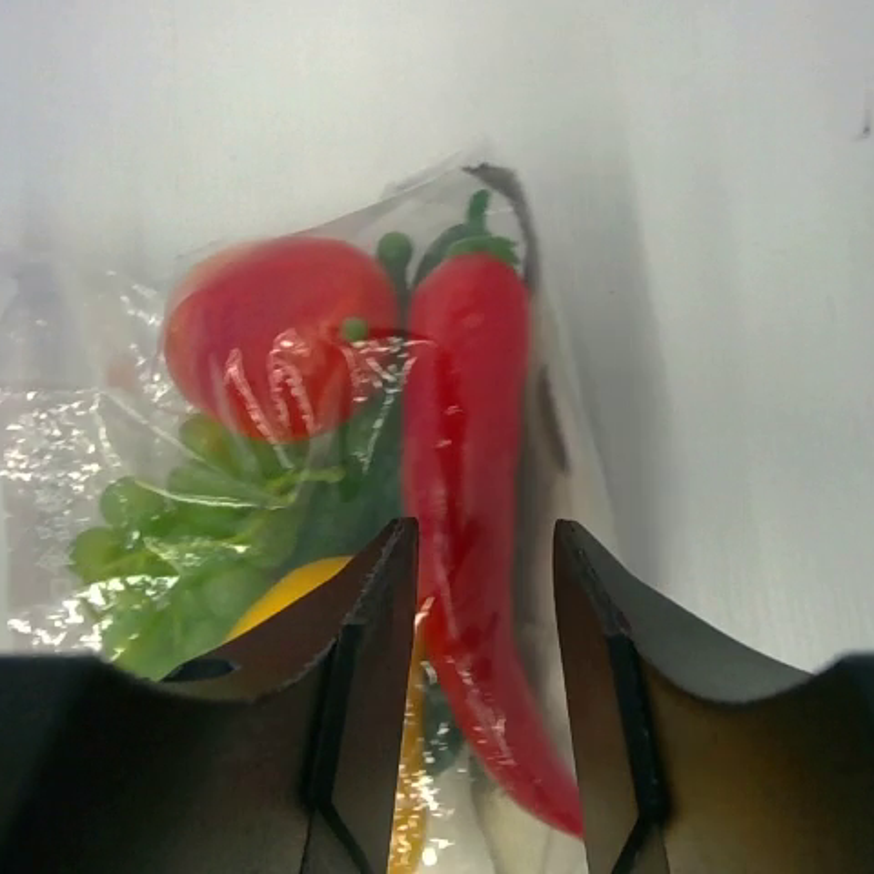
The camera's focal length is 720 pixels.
Query: Which side of the red tomato at (x=268, y=354), right or left as the camera sees it, would you poke so that it slides closer to the red pepper at (x=470, y=308)?
Result: Left.
Query: Approaching the red tomato at (x=268, y=354) to sweep it over to the red pepper at (x=470, y=308): come at it from the right or left, in camera terms?
Result: Left.
